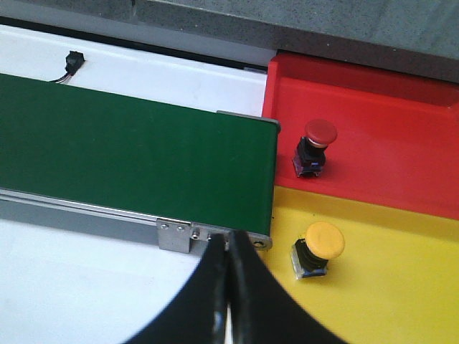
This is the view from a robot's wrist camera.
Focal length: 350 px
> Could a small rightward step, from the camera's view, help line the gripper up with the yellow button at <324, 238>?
yes
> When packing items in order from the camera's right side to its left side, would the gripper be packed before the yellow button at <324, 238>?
no
